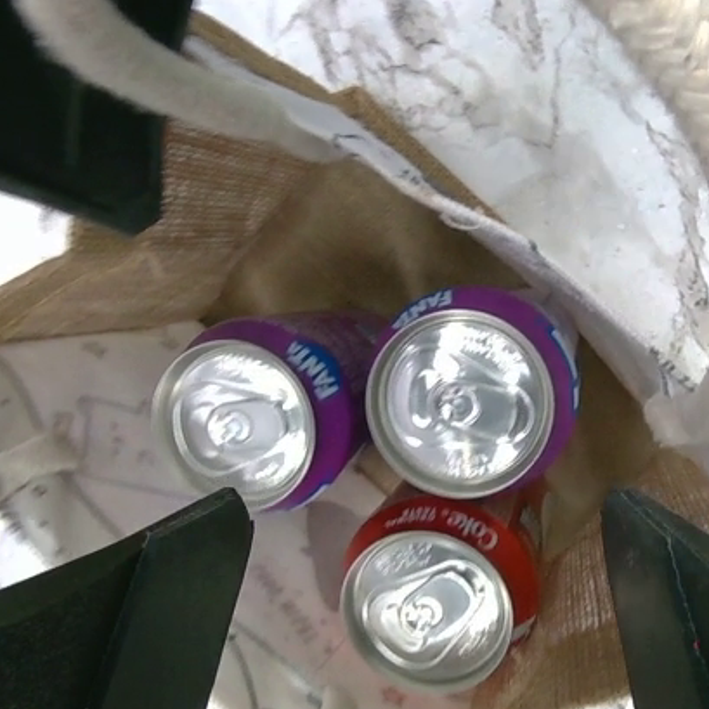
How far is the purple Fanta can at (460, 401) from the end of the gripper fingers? Around 2.0 inches, I'd say.
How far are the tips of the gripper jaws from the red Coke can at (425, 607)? It's 2.7 inches.
